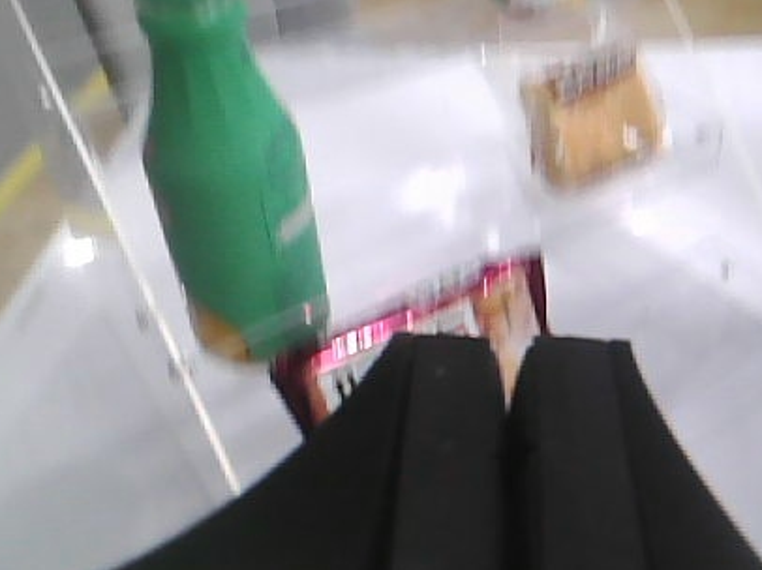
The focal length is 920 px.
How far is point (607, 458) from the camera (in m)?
0.09
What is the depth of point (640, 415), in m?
0.10
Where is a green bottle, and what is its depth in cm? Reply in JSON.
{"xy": [224, 167], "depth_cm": 37.5}
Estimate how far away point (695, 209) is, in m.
0.71
